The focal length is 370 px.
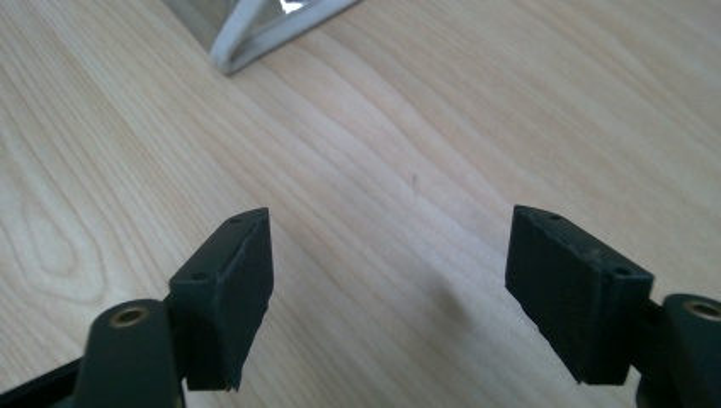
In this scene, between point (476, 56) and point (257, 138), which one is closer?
point (257, 138)

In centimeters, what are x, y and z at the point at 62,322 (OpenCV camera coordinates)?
(-8.8, 3.5, 10.8)

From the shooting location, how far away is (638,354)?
0.064 metres

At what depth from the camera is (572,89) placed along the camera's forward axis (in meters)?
0.163

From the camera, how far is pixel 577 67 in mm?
168

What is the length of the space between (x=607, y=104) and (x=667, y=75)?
1.57 inches

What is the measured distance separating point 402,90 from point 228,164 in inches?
2.97

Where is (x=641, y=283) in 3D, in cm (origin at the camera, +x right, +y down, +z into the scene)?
(4.8, 1.4, 6.3)

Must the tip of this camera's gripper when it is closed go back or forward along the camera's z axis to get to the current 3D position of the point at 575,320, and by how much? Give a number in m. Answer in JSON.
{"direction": "back", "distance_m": 0.042}

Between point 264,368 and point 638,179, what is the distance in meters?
0.155

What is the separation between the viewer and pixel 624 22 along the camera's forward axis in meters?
0.184

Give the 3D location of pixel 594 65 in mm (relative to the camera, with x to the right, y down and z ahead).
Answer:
(108, -64, 170)

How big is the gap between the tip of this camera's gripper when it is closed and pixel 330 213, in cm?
2.6

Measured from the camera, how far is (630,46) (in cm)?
17.7

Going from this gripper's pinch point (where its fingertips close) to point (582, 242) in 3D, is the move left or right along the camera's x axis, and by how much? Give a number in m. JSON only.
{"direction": "right", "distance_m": 0.036}

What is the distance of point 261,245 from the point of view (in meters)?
0.086

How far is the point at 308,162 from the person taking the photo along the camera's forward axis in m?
0.136

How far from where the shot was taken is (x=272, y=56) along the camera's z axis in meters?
0.156

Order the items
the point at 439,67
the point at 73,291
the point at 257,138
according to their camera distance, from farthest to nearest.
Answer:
the point at 439,67, the point at 257,138, the point at 73,291

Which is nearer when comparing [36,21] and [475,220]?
[475,220]

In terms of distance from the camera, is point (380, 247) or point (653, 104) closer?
point (380, 247)

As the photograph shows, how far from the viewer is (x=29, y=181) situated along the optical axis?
0.125 m

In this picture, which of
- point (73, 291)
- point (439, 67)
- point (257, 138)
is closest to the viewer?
point (73, 291)

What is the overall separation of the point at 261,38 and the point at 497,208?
0.118 m

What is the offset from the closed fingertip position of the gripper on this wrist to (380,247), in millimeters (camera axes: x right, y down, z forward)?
(-2, 8, 13)

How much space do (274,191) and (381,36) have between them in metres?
0.089

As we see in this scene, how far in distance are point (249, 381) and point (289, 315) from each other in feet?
0.070
